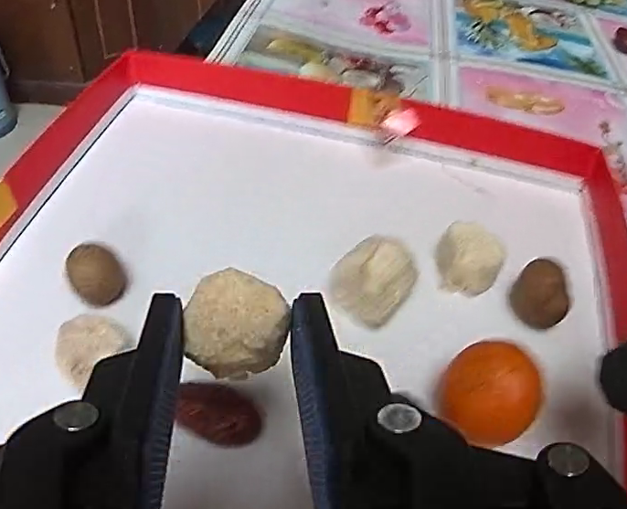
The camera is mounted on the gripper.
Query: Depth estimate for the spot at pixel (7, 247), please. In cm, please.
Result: That's 21.6 cm.
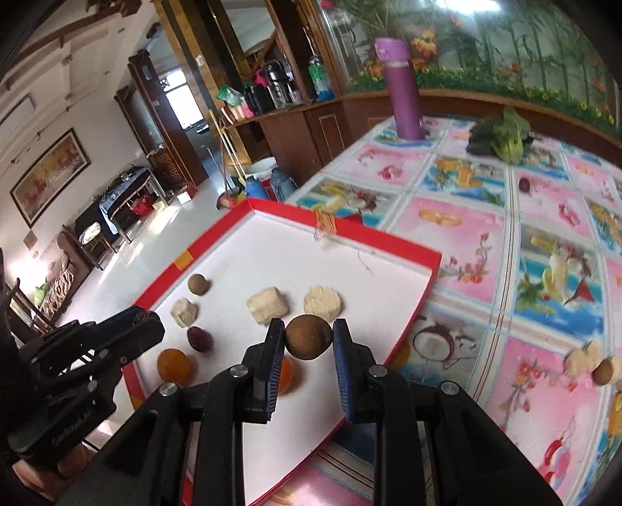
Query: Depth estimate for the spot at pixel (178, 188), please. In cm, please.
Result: That's 341.1 cm.
